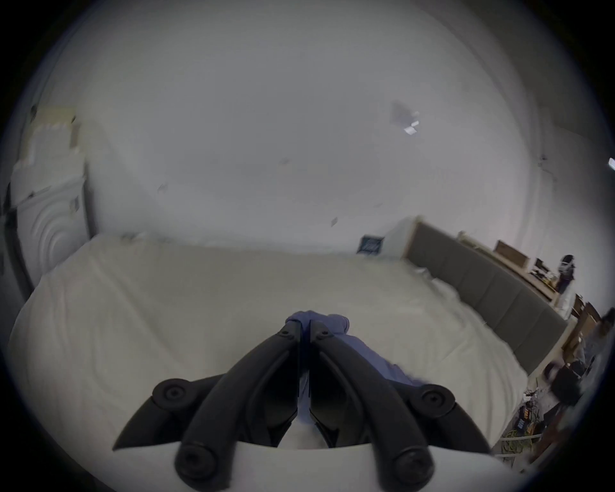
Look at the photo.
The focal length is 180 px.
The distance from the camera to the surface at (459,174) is 112.6cm.
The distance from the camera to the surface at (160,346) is 28.5cm.
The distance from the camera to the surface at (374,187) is 100.3cm.
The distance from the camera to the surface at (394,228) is 116.9cm.
